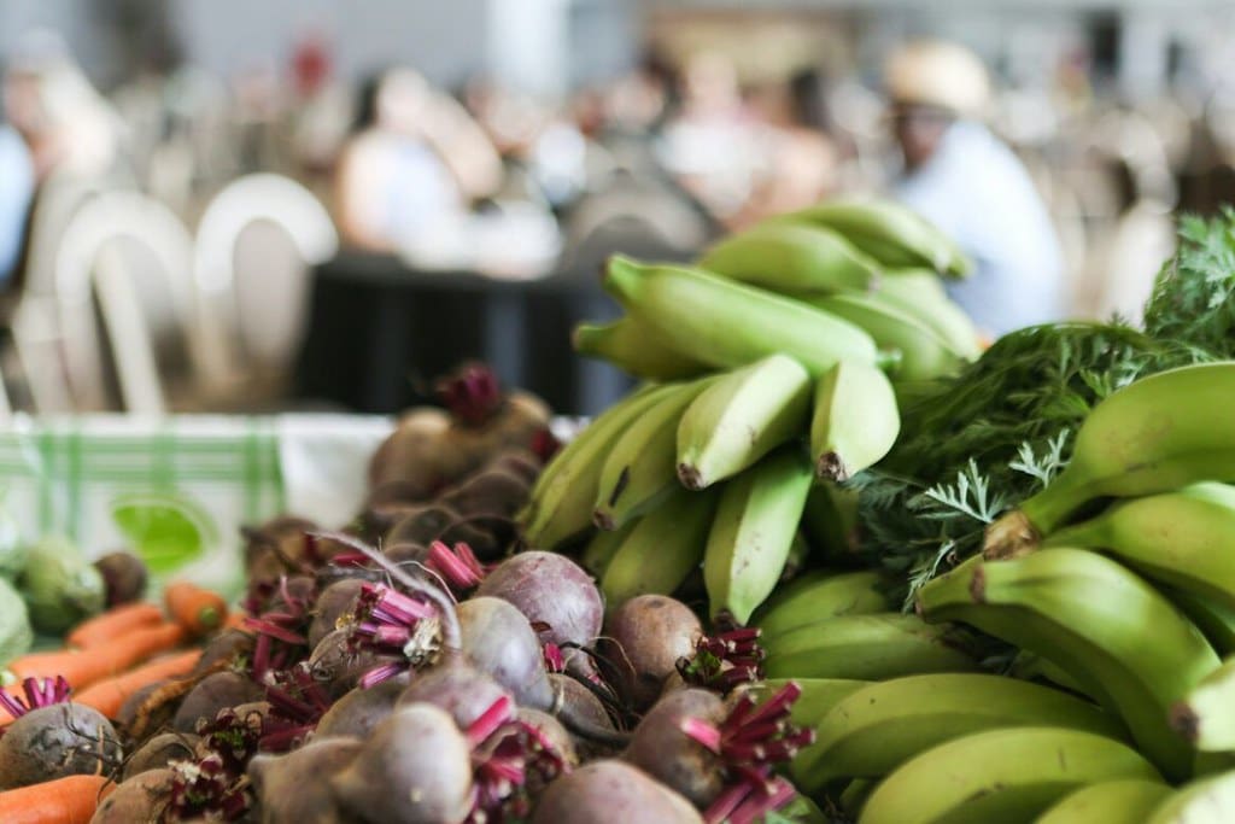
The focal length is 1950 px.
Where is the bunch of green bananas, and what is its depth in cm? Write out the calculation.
Pixel: (749, 398)
Edge pixels: (589, 568), (923, 223)
Span in pixels = sqrt((923 - 589)^2 + (568 - 223)^2) = 480 px
True span: about 29.9 cm
Depth = focal length * true span / span in pixels = 1950 * 29.9 / 480 = 121.5 cm
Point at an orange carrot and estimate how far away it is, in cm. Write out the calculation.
Pixel: (101, 656)
Edge pixels: (17, 676), (183, 633)
Span in pixels = sqrt((183 - 17)^2 + (676 - 633)^2) = 171 px
True span: about 12.1 cm
Depth = focal length * true span / span in pixels = 1950 * 12.1 / 171 = 138.0 cm
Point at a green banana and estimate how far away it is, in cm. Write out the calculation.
Pixel: (931, 722)
Edge pixels: (795, 759), (1117, 719)
Span in pixels = sqrt((1117 - 795)^2 + (759 - 719)^2) = 324 px
True span: about 17.0 cm
Depth = focal length * true span / span in pixels = 1950 * 17.0 / 324 = 102.3 cm
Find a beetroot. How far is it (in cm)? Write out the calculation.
Pixel: (550, 596)
Edge pixels: (498, 565), (600, 625)
Span in pixels = sqrt((600 - 498)^2 + (625 - 565)^2) = 118 px
True span: about 6.5 cm
Depth = focal length * true span / span in pixels = 1950 * 6.5 / 118 = 107.4 cm
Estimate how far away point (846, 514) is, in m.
1.190
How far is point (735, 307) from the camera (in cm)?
125.4
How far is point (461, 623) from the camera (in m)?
0.987
